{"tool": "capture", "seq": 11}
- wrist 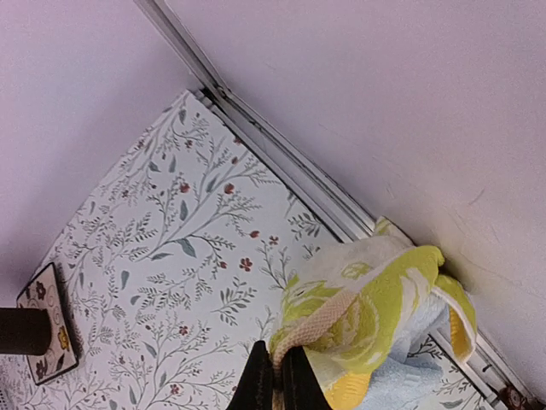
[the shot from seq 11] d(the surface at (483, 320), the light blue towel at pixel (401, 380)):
0.119 m
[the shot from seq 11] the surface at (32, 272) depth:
0.480 m
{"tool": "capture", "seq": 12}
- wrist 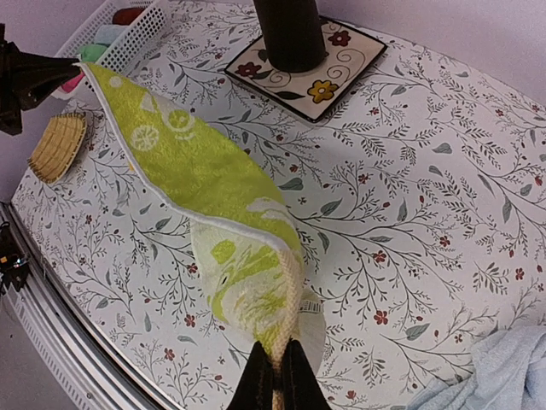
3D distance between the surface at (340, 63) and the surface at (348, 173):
0.196 m
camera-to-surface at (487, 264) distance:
0.303 m
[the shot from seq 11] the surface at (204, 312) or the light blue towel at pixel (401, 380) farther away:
the surface at (204, 312)
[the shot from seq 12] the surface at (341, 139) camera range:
0.402 m
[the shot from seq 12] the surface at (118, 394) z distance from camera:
0.346 m
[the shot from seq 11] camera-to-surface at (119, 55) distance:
0.348 m
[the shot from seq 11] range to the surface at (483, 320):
0.241 m
